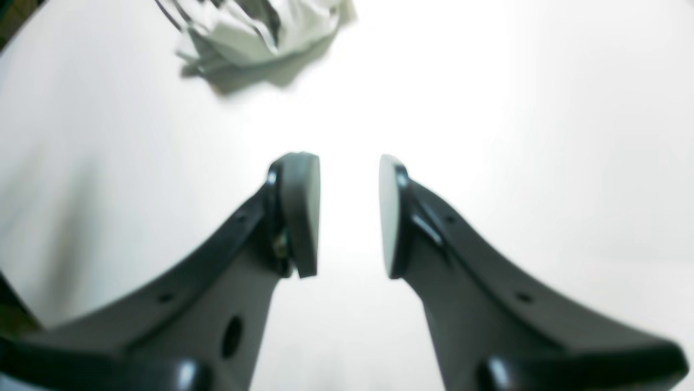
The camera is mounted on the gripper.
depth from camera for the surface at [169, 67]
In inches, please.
12.2 in.
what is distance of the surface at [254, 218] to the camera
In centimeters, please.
8.4 cm.
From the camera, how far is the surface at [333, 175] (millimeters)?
262 mm.
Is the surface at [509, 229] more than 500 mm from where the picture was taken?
No.
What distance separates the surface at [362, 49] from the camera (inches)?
12.1 in.
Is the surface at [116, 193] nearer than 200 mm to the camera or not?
No.
